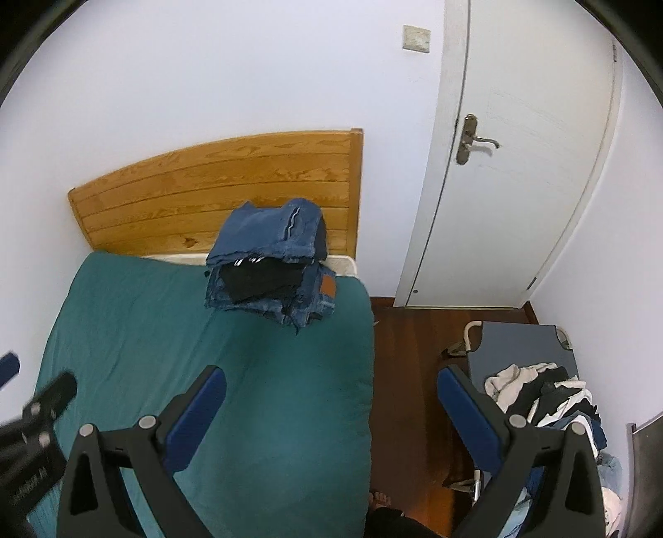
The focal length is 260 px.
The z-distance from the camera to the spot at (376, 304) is 131.0cm.
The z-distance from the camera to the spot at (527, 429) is 5.7cm.
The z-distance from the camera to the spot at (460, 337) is 120.5cm.
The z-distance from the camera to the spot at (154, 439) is 5.8cm.
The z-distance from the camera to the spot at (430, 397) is 102.7cm.
